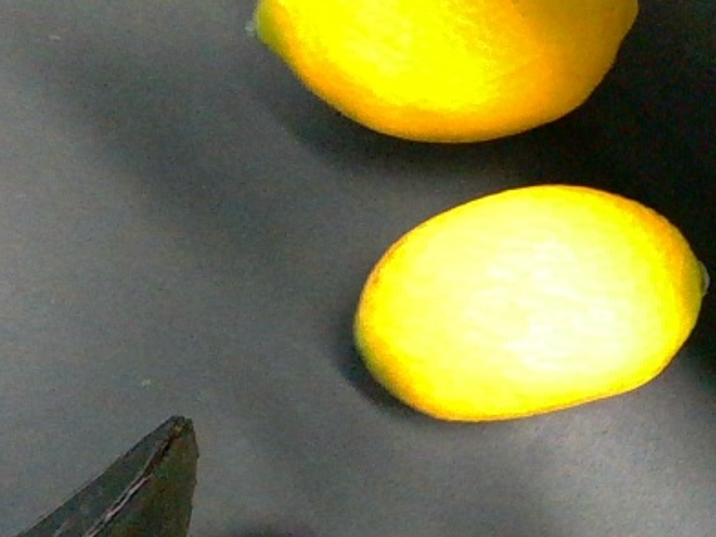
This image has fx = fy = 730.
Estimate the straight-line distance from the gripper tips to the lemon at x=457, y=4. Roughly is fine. My estimate: 10 cm.
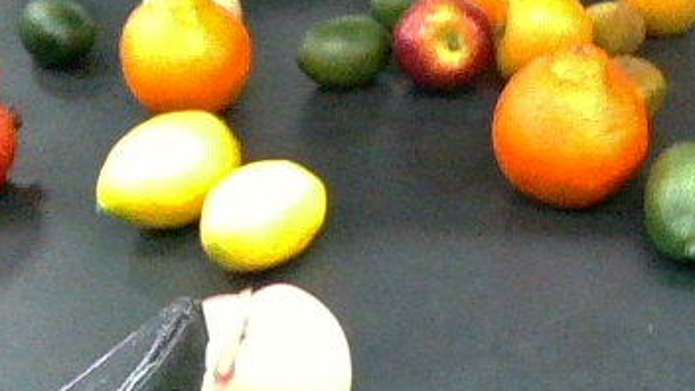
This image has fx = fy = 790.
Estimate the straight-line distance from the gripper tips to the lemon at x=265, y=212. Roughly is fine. My estimate: 37 cm.
